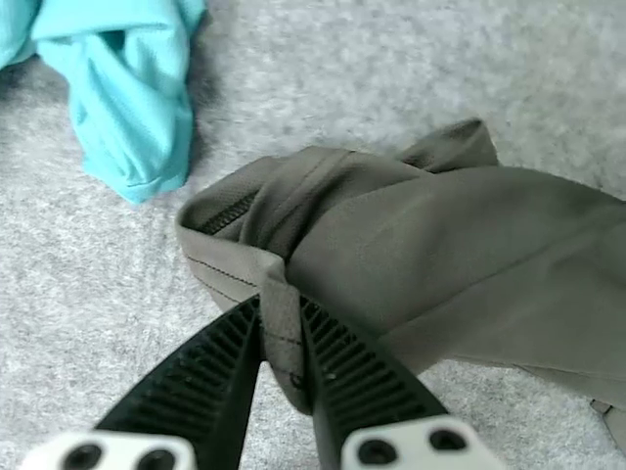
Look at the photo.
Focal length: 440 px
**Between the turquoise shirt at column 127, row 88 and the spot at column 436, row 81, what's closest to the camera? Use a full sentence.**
Comparing the turquoise shirt at column 127, row 88 and the spot at column 436, row 81, the smaller distance from the camera belongs to the turquoise shirt at column 127, row 88.

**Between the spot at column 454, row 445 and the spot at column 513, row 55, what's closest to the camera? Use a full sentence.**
Comparing the spot at column 454, row 445 and the spot at column 513, row 55, the smaller distance from the camera belongs to the spot at column 454, row 445.

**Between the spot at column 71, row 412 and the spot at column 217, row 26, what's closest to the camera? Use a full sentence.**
Comparing the spot at column 71, row 412 and the spot at column 217, row 26, the smaller distance from the camera belongs to the spot at column 217, row 26.

